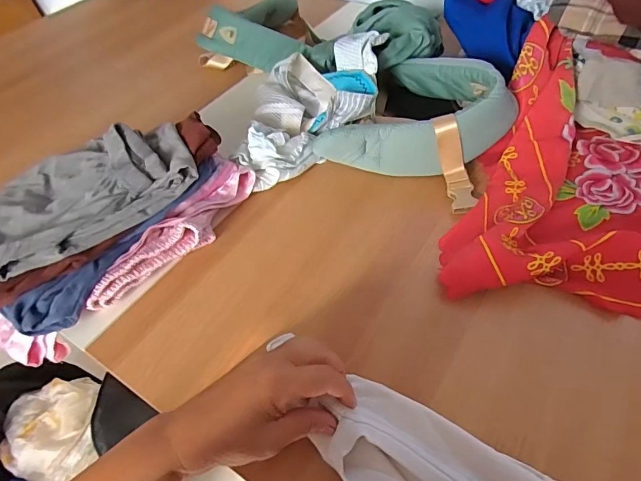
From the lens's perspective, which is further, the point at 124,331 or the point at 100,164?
the point at 100,164

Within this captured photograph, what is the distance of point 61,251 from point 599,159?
0.629 meters

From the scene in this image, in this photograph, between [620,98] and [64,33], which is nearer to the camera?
[620,98]

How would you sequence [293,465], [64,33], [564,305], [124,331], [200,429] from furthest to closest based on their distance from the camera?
[64,33] → [124,331] → [564,305] → [293,465] → [200,429]

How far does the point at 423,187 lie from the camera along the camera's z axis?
1.717ft

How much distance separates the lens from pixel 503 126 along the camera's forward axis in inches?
19.96

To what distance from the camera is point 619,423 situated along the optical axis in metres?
0.325

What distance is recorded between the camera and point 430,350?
0.393 metres

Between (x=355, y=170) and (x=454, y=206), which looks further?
(x=355, y=170)

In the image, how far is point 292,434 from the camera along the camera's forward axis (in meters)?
0.316

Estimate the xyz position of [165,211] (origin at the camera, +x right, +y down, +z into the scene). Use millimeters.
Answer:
(-173, -33, 497)

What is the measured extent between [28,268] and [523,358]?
1.609 ft

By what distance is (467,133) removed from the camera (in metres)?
0.494

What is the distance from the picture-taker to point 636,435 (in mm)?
319

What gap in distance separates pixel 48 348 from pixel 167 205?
0.627 feet

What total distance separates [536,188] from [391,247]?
18.6 centimetres

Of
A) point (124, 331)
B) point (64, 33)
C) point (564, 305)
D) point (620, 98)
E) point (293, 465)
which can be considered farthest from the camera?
point (64, 33)

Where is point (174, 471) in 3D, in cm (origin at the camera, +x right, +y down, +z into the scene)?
(-9.7, 15.4, 29.3)

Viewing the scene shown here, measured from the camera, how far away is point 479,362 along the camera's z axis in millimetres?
373

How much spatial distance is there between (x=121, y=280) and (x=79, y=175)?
0.157 metres

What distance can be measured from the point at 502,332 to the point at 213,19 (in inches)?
23.92

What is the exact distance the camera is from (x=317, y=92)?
0.615m

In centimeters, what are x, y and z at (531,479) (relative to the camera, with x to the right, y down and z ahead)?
(14.7, 16.7, 28.4)
